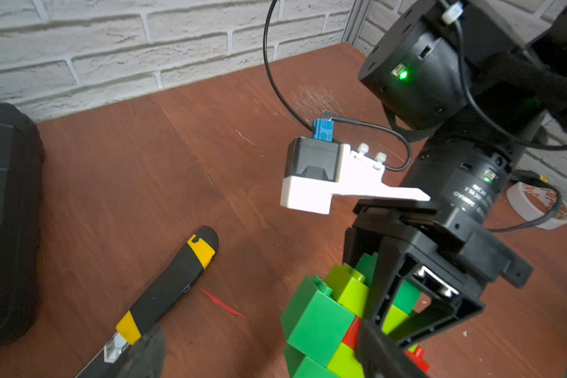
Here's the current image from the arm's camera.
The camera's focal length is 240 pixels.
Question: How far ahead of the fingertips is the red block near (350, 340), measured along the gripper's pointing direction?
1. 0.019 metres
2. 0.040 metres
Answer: 2

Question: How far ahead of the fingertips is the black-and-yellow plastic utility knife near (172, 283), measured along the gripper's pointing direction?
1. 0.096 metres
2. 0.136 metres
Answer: 2

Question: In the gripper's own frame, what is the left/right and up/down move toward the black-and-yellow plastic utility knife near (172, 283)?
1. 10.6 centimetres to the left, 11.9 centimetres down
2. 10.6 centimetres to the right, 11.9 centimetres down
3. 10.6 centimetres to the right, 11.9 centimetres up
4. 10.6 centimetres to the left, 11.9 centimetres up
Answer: 1

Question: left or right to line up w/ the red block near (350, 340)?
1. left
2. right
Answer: 2

